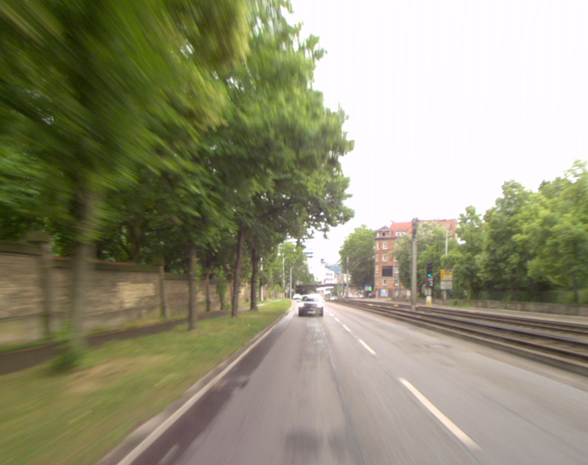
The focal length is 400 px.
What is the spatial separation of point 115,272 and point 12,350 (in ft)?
18.2

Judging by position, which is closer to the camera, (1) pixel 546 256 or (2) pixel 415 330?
(2) pixel 415 330

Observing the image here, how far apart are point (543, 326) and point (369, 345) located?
1047 centimetres

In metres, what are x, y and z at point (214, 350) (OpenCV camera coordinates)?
(-1.92, 2.91, 9.56)

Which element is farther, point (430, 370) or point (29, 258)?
point (29, 258)

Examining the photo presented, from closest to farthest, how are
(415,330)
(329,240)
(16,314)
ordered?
(16,314) → (415,330) → (329,240)

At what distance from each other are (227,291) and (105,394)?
92.0ft

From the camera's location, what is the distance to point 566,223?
27094 mm

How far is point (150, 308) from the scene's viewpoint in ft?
60.4

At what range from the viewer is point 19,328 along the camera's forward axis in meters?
10.2

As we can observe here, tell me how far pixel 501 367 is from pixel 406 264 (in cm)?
7029

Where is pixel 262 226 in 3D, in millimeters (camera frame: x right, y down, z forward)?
(-1573, -195, 21189)

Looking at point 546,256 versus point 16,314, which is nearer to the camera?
point 16,314

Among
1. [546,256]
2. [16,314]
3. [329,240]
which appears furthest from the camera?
[546,256]

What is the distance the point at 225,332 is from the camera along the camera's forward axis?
577 inches

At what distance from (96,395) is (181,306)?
17435 mm

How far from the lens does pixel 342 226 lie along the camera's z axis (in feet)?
75.2

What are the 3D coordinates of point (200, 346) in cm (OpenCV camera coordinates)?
(-255, 316, 1077)

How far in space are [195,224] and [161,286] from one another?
7704 millimetres

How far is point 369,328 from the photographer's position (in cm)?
1726

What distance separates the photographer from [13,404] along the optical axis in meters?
5.34

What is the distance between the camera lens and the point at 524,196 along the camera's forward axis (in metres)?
38.9

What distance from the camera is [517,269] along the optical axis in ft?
125
